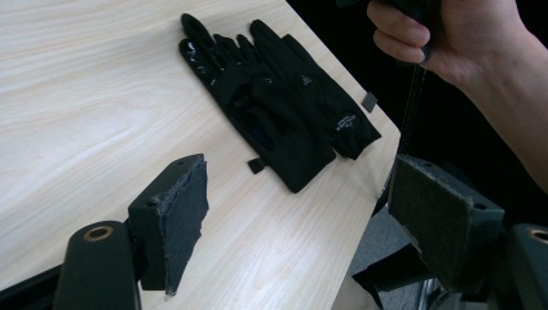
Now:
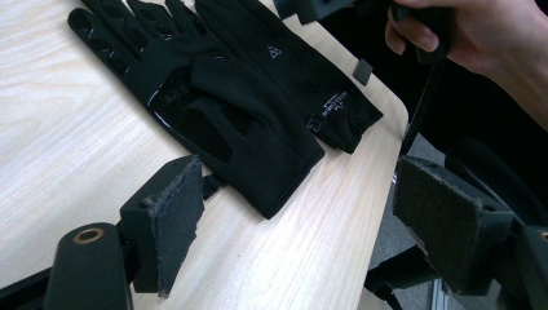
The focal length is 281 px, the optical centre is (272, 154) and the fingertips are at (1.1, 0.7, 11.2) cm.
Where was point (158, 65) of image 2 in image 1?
[231, 81]
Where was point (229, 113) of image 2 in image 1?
[273, 118]
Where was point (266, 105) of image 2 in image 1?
[299, 116]
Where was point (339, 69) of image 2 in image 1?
[351, 98]
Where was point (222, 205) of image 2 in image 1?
[265, 179]
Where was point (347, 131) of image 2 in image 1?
[353, 143]
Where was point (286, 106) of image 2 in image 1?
[312, 119]
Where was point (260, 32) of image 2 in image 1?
[297, 64]
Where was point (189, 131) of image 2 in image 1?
[248, 127]
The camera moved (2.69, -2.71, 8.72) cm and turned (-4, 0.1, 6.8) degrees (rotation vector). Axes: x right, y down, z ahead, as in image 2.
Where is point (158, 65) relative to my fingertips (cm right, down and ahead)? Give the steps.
Same point in image 1: (231, 81)
Lens distortion: small
Without the rotation = (231, 81) rotated by (4, -0.1, -6.8) degrees = (220, 65)
Shift in x = 220 - 158 = 62 px
Pixels from centre = 220 - 272 = -52 px
Depth = (focal length × move right - pixels from centre × move ahead) / shift = (281 × 2.69 - (-52) × 8.72) / 62 = (755.89 - (-453.44)) / 62 = 1209.33 / 62 = 19.5 cm
Right of the camera = (x - centre x) × depth / focal length = (158 - 272) × 19.5 / 281 = -7.9 cm
Down from the camera = (y - centre y) × depth / focal length = (65 - 154) × 19.5 / 281 = -6.2 cm
Offset = (right, down, depth) - fingertips = (-7.9, -6.2, 19.5) - (1.1, 0.7, 11.2) = (-9.0, -6.9, 8.3) cm
Between the fingers? no
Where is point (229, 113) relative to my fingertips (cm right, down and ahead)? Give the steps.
Same point in image 1: (273, 118)
Lens distortion: small
Without the rotation = (273, 118) rotated by (4, -0.1, -6.8) degrees = (267, 98)
Shift in x = 267 - 229 = 38 px
Pixels from centre = 267 - 272 = -5 px
Depth = (focal length × move right - pixels from centre × move ahead) / shift = (281 × 2.69 - (-5) × 8.72) / 38 = (755.89 - (-43.6)) / 38 = 799.49 / 38 = 21.0 cm
Right of the camera = (x - centre x) × depth / focal length = (229 - 272) × 21.0 / 281 = -3.2 cm
Down from the camera = (y - centre y) × depth / focal length = (113 - 154) × 21.0 / 281 = -3.1 cm
Offset = (right, down, depth) - fingertips = (-3.2, -3.1, 21.0) - (1.1, 0.7, 11.2) = (-4.3, -3.8, 9.8) cm
Between the fingers? no
